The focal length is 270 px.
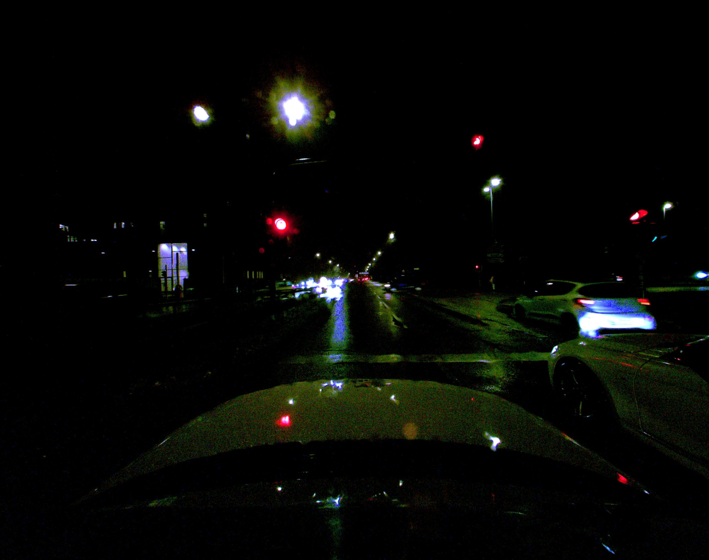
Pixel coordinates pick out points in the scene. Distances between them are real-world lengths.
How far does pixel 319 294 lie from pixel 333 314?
3865 millimetres

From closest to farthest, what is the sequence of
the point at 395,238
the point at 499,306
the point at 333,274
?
the point at 499,306 → the point at 333,274 → the point at 395,238

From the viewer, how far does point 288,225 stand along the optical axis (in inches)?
355

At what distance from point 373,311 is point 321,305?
2.89 meters

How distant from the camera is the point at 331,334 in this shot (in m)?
7.62

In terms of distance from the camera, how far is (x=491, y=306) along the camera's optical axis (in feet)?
43.5

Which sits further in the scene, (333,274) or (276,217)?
(333,274)

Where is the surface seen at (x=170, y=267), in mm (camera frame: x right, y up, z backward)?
(-20069, 1109, -28132)

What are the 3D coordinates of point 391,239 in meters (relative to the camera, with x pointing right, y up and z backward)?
(6.81, 8.25, -56.22)

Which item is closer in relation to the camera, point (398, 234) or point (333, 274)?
point (333, 274)

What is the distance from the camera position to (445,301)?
1652 centimetres

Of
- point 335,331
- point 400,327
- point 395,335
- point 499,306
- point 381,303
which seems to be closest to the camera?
point 395,335

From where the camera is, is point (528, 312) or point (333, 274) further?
point (333, 274)

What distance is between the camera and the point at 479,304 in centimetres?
1438

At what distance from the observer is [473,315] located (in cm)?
1032

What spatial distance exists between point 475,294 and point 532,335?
49.2 feet

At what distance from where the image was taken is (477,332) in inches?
293

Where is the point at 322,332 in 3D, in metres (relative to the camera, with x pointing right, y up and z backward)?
(-1.09, -1.59, -7.84)

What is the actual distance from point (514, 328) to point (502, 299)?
10.8 meters

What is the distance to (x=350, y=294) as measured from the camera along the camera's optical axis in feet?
139

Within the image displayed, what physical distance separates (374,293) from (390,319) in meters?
16.2

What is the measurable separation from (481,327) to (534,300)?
77.3 inches

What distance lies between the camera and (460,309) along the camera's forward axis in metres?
12.5
